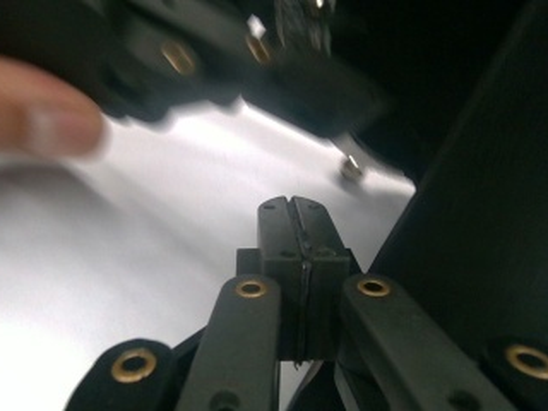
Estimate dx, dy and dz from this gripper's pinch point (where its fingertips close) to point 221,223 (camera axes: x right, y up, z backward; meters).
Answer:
(-0.024, -0.001, -0.034)

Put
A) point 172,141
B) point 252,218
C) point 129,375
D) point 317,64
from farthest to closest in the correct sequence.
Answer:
1. point 172,141
2. point 252,218
3. point 317,64
4. point 129,375

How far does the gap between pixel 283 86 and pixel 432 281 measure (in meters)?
0.063

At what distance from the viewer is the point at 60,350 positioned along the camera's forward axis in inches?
4.43

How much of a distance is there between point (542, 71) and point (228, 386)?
4.02 inches

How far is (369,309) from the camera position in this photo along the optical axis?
0.063 metres

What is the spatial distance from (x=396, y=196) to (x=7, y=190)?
6.47 inches

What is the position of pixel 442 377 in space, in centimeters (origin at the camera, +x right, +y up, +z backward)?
(2.2, -2.2, -4.9)

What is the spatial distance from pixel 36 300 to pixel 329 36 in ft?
0.417

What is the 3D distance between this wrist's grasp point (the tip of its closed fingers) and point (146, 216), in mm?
64

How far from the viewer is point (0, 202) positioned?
14.4 centimetres

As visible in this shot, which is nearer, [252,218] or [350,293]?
[350,293]

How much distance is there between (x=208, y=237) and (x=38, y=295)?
0.061 metres

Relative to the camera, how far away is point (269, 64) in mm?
97

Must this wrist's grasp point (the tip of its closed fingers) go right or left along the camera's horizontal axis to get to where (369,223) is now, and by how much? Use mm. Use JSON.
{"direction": "right", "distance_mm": 34}

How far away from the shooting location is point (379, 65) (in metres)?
0.120

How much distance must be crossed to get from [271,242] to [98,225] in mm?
91

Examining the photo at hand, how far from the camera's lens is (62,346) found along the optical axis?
113 millimetres

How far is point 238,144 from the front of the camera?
6.89 inches

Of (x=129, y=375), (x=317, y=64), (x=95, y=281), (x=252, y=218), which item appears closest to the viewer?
(x=129, y=375)

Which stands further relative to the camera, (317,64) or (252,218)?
(252,218)

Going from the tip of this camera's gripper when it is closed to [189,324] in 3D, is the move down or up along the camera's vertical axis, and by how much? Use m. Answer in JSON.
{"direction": "down", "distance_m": 0.033}

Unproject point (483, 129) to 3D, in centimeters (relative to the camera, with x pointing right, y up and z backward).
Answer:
(4.5, 1.6, -8.1)

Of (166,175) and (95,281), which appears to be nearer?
(95,281)

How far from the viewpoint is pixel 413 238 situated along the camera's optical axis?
85 mm

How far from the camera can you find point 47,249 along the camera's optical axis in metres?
0.133

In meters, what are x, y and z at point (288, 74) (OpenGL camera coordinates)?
(0.004, 0.036, -0.101)
